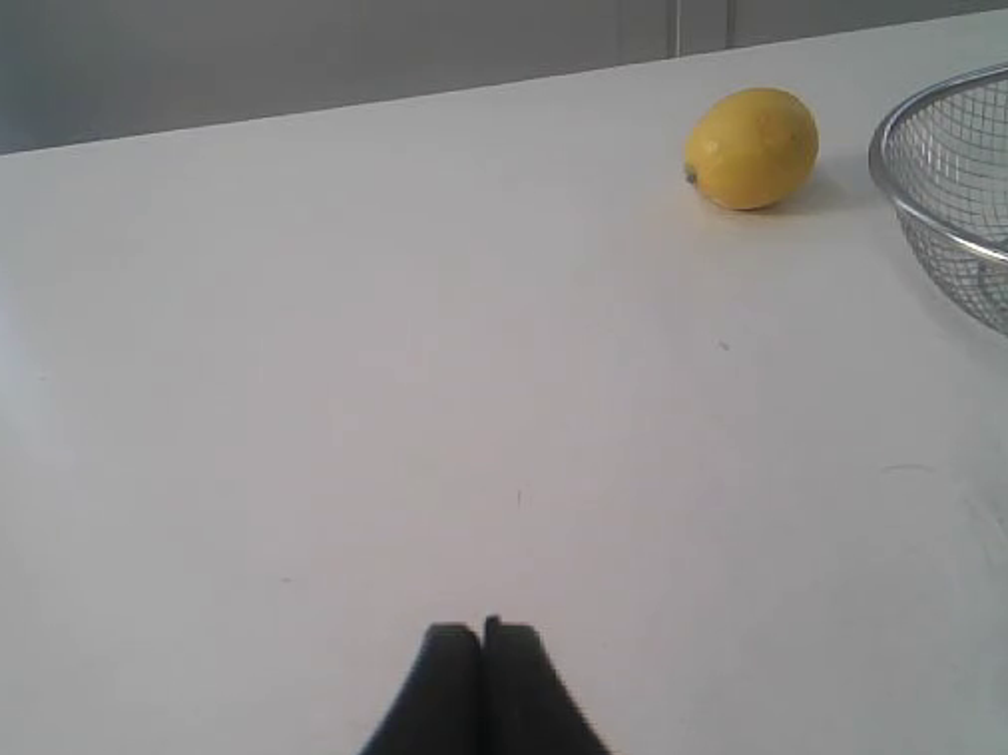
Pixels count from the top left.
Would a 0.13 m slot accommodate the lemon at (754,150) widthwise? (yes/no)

Yes

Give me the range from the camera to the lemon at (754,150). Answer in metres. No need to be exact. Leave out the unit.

0.46

